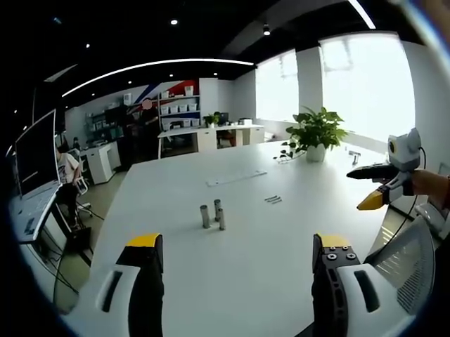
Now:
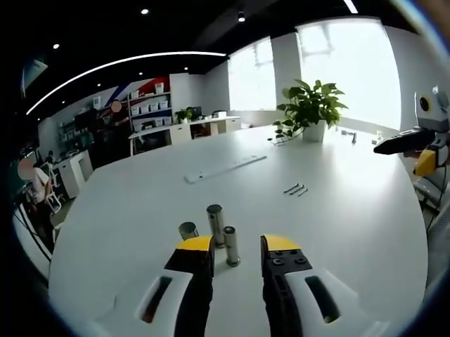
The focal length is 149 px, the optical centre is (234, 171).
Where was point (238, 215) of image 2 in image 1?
[232, 208]
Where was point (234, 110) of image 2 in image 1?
[260, 119]
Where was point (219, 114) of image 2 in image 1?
[245, 121]
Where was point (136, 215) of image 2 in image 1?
[173, 202]
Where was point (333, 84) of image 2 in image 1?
[335, 113]
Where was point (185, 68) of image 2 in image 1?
[215, 73]
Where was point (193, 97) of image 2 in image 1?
[221, 102]
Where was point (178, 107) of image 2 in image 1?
[206, 111]
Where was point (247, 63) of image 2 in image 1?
[273, 74]
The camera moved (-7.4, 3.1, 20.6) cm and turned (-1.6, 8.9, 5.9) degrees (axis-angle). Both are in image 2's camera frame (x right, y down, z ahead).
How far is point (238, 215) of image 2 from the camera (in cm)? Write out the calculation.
In image 1: (232, 208)
Lens distortion: small
With the camera's turn undone = (232, 208) rotated by (1.6, -8.9, -5.9) degrees = (212, 205)
Disparity in x = 212 - 238 = -26 px
Pixels from centre = 212 - 234 = -22 px
Depth = (focal length × move right - pixels from centre × move ahead) / disparity = (149 × (-7.4) - (-22) × 20.6) / (-26) = (-1102.6 - (-453.2)) / (-26) = -649.4 / (-26) = 25.0 cm
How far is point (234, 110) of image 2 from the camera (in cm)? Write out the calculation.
In image 1: (260, 119)
Lens distortion: small
With the camera's turn undone = (260, 119) rotated by (1.6, -8.9, -5.9) degrees = (231, 114)
Disparity in y = 114 - 110 = 4 px, too small to triangulate
Depth ≈ 429.0 cm
